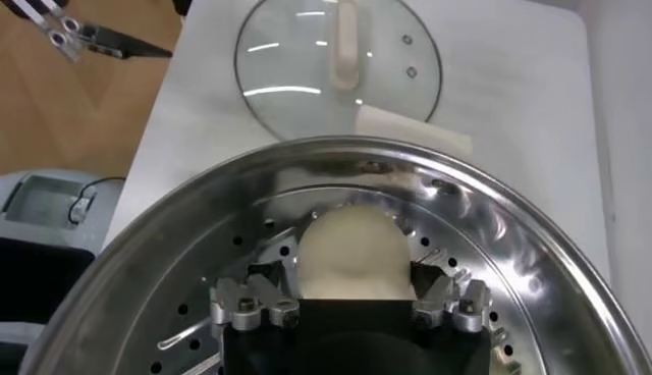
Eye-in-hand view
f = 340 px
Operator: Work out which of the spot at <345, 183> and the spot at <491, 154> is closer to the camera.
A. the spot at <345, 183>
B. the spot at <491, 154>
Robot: A
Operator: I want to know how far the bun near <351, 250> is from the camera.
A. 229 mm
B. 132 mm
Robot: A
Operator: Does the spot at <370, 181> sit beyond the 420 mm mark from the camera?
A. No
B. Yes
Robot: A
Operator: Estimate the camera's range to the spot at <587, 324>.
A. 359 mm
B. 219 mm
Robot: B
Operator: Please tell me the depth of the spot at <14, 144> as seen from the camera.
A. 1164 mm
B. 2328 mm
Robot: A
